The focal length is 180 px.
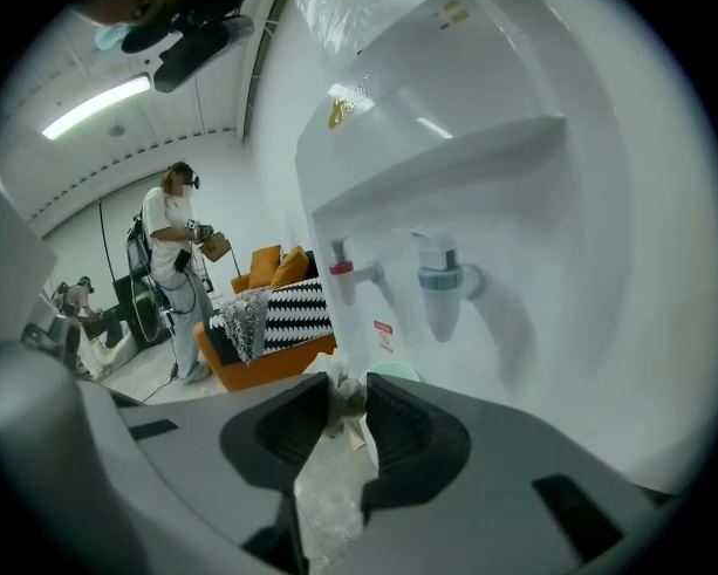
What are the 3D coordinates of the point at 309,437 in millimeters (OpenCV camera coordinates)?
(-25, 79, 75)

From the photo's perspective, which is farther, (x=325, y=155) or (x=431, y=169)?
(x=325, y=155)

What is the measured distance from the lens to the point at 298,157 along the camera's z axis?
0.643ft

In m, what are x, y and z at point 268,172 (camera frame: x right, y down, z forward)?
(-0.911, -1.177, 1.502)

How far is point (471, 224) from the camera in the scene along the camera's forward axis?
0.105 meters

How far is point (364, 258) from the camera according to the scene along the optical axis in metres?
0.212

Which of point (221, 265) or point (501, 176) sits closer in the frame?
point (501, 176)

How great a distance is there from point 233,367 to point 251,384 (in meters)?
0.098

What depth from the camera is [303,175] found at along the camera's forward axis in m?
0.197

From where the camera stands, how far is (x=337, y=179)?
0.483 ft

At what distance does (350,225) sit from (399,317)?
0.125 m

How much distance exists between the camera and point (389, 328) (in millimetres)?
218

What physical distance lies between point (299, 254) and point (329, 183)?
618 millimetres

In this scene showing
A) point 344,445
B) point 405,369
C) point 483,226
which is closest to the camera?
point 483,226

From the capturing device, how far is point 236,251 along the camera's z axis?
7.486 feet

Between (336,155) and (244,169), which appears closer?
(336,155)

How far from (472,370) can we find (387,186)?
174 millimetres

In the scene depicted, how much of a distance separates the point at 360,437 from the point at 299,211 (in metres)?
1.316

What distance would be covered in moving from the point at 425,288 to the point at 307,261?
77.3cm

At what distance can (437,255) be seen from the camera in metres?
0.086

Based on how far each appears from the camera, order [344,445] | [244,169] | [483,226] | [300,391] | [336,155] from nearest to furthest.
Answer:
[300,391] → [483,226] → [336,155] → [344,445] → [244,169]

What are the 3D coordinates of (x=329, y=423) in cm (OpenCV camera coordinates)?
(-1.8, 8.5, 9.5)

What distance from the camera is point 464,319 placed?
0.429 ft
